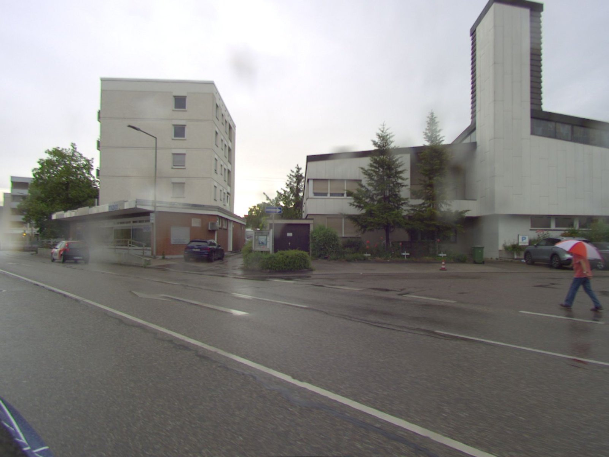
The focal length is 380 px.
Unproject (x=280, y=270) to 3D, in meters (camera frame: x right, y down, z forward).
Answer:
(-1.10, 1.95, 17.90)

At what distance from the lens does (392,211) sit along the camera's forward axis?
2429 cm

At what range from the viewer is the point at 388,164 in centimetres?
2438

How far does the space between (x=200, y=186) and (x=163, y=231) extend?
35.6 feet

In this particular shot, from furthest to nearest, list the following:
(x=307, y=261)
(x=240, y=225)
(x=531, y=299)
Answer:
(x=240, y=225) > (x=307, y=261) > (x=531, y=299)

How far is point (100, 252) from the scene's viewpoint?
29057mm

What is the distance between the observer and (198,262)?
25209 millimetres

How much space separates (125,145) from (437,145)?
28917 millimetres

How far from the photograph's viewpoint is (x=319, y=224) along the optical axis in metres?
27.4

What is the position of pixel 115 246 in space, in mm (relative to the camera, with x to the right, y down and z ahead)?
(-13461, 1245, 27359)

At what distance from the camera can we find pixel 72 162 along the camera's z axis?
50.2 metres

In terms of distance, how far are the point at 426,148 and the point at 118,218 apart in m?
24.9

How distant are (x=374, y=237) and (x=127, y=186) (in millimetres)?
24422

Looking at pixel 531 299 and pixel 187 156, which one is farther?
pixel 187 156

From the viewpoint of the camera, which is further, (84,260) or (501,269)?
(84,260)

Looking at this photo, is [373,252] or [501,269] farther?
[373,252]

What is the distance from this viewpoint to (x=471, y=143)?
91.2 feet

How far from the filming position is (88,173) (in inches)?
2094

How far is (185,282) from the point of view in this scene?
1334cm

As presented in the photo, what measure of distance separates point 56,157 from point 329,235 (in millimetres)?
44798

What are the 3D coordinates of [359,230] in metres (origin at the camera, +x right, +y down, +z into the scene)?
(3.54, 0.11, 24.28)

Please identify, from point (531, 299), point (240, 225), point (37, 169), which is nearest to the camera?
point (531, 299)

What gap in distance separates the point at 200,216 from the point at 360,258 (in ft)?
43.2
